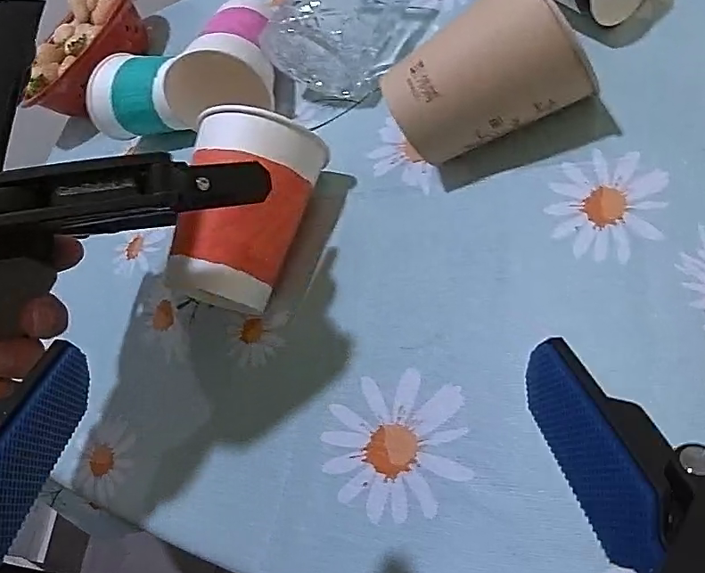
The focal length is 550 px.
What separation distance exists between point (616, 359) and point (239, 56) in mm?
266

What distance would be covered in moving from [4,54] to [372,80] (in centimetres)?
20.9

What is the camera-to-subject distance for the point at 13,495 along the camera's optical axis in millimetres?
76

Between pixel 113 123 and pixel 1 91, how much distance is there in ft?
0.74

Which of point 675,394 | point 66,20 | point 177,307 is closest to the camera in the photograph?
point 675,394

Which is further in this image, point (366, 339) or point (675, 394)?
point (366, 339)

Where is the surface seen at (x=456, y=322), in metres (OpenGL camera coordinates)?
(0.044, -0.016, -0.230)

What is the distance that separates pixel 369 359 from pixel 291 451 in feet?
0.18

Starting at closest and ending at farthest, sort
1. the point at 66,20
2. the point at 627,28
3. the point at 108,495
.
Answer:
the point at 627,28 → the point at 108,495 → the point at 66,20

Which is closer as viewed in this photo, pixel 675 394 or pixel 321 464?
pixel 675 394

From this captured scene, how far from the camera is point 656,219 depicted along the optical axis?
200mm

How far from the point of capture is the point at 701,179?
7.62 inches

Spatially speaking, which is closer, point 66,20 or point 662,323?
point 662,323

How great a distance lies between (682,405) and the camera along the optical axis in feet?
0.55

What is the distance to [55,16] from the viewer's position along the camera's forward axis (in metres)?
0.78

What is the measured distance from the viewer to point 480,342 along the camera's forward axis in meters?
0.22

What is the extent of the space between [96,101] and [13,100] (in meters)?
0.23

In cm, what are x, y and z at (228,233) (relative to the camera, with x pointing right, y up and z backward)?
(-5.7, 2.4, -24.9)

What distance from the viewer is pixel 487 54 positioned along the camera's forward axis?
20.8 centimetres

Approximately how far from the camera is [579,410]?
0.10m

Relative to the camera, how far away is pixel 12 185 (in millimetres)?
166

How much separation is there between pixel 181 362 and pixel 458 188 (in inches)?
7.02

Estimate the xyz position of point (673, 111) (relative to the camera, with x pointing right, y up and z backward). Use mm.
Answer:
(150, 73, -211)
